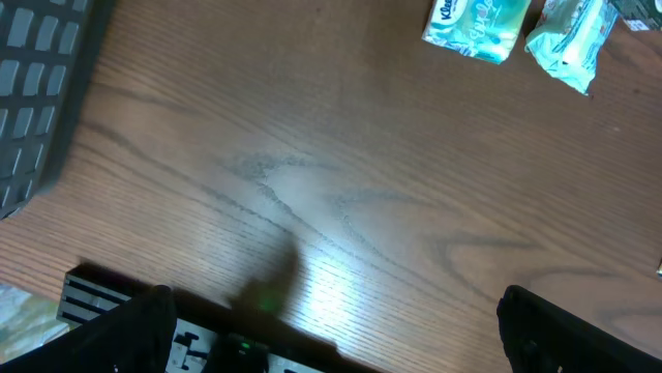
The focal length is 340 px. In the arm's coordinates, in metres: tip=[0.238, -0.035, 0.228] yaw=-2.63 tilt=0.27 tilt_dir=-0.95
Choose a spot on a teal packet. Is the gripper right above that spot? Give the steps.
Teal packet: pixel (566, 39)
Where the gripper would land: (338, 175)
Offset right in the picture: about 0.175 m
Offset up in the picture: about 0.116 m
Picture right, in the arm's axes = (cos(yaw), sin(yaw)) = (cos(-2.63), sin(-2.63)) = (-0.872, -0.490)
Picture up, in the arm's axes = (-sin(yaw), cos(yaw)) = (0.490, -0.872)
Move = offset right * picture right + offset up * picture up = 0.175 * (-0.872, -0.490) + 0.116 * (0.490, -0.872) = (-0.096, -0.187) m
Target = tip + move = (0.238, -0.035) + (-0.096, -0.187) = (0.142, -0.222) m
Distance to move = sqrt((-0.096)^2 + (-0.187)^2) = 0.210 m
Lined up (within 0.02 m)? 0.210 >= 0.02, so no
